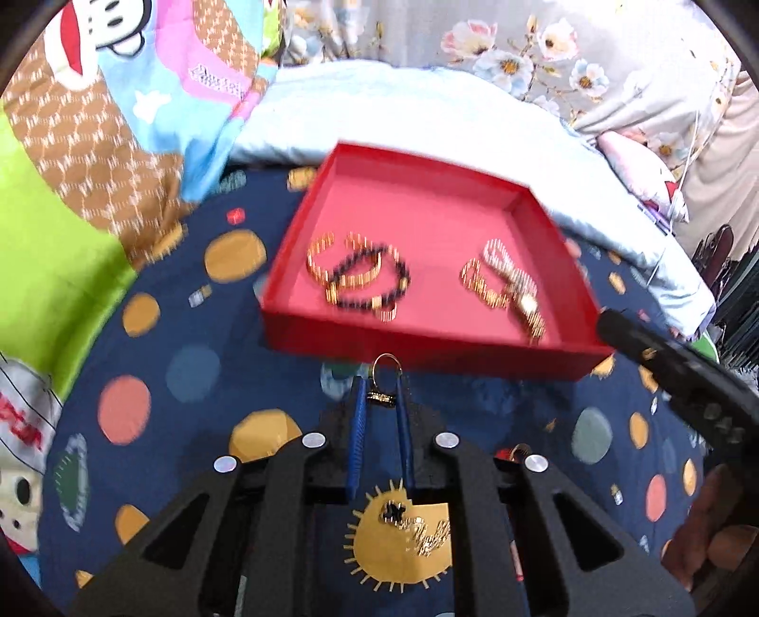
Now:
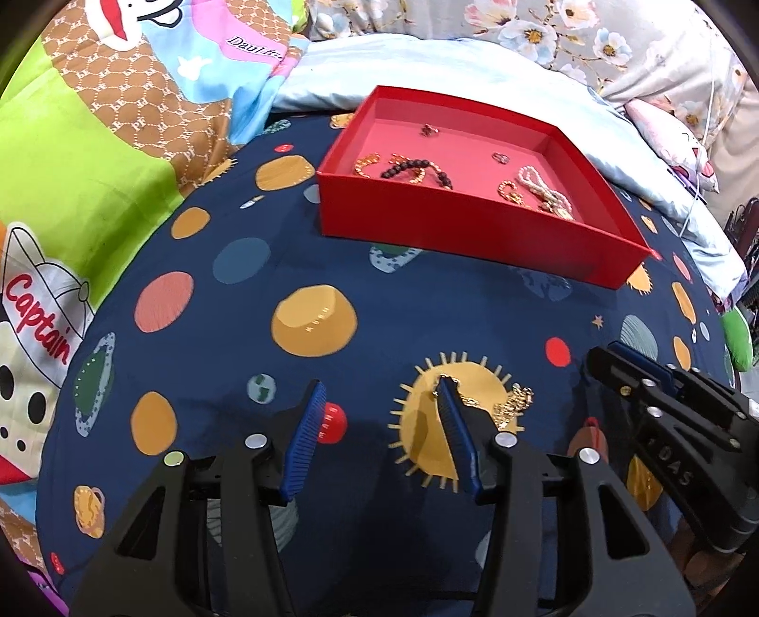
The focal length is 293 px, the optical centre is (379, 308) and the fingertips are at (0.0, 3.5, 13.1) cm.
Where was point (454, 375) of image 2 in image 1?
[401, 500]
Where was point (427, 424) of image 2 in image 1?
[377, 541]
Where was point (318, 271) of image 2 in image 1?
[268, 394]
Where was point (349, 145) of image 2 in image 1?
[300, 233]
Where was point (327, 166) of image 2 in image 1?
[273, 281]
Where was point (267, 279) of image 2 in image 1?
[218, 403]
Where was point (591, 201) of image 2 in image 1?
[557, 280]
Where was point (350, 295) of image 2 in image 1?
[300, 422]
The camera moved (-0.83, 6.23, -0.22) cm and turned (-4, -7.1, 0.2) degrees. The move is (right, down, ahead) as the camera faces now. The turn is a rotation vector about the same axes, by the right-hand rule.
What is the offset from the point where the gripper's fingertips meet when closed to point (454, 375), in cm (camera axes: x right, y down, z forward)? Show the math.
Same point in image 1: (401, 500)
Lens distortion: too large to triangulate
Depth by eye: about 14.3 cm
Right of the camera: about 3.8 cm
Down from the camera: about 3.4 cm
Offset = (right, down, depth) - fingertips = (3.8, 3.4, 14.3) - (0.0, 3.5, 13.1) = (3.8, -0.1, 1.2) cm
Would the fingertips close on that exact spot? maybe
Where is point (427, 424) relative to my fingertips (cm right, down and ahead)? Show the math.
Same point in image 1: (377, 541)
Lens distortion: too large to triangulate
Depth by eye: about 12.9 cm
Right of the camera: about 2.3 cm
Down from the camera: about 5.4 cm
Offset = (right, down, depth) - fingertips = (2.3, 5.4, 12.9) - (0.0, 3.5, 13.1) = (2.3, 1.9, -0.2) cm
Would the fingertips close on that exact spot? no
